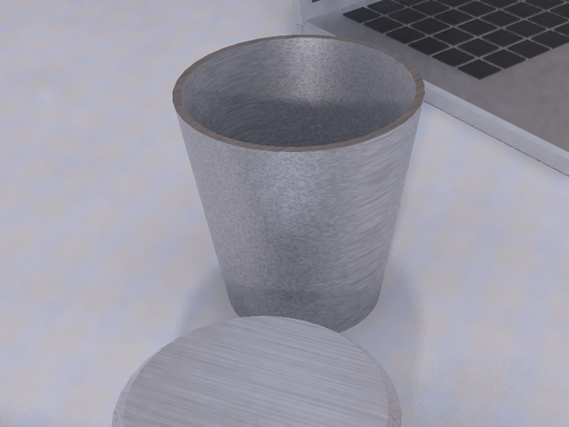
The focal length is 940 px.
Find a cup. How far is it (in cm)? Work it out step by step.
Pixel: (300, 199)
Endpoints: (189, 161), (402, 194)
Size in pixels = sqrt((402 - 189)**2 + (194 - 161)**2) = 216 px
True size ~ 7.4 cm
Distance from the camera = focal length * true size / size in pixels = 940 * 7.4 / 216 = 32.2 cm
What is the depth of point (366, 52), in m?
0.348
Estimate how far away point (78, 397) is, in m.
0.328
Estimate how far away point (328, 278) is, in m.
0.328
